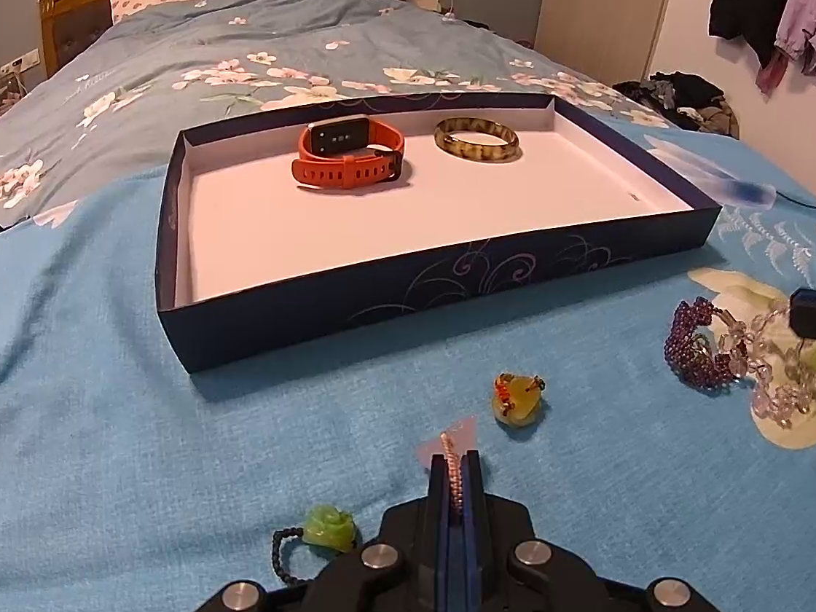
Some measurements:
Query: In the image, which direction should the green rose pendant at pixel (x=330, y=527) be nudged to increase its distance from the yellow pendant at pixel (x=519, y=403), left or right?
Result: Left
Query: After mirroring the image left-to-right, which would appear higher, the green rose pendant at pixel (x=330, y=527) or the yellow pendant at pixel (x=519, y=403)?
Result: The yellow pendant
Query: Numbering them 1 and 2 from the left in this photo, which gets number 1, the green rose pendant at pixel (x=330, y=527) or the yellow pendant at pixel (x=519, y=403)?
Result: The green rose pendant
